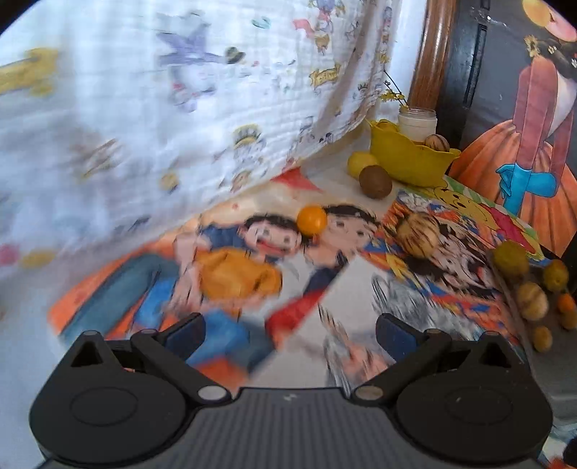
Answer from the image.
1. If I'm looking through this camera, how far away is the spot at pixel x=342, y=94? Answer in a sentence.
The distance between the camera and the spot at pixel x=342, y=94 comes out to 14.5 in.
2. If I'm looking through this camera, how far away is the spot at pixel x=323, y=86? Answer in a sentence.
The distance between the camera and the spot at pixel x=323, y=86 comes out to 10.7 in.
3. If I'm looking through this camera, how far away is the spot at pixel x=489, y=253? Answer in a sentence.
The distance between the camera and the spot at pixel x=489, y=253 comes out to 12.9 in.
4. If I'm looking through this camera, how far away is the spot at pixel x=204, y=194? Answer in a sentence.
The distance between the camera and the spot at pixel x=204, y=194 comes out to 8.4 in.
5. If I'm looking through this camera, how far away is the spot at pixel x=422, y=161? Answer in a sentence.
The distance between the camera and the spot at pixel x=422, y=161 comes out to 17.3 in.
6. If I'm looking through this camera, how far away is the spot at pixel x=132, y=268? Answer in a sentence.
The distance between the camera and the spot at pixel x=132, y=268 comes out to 7.7 in.
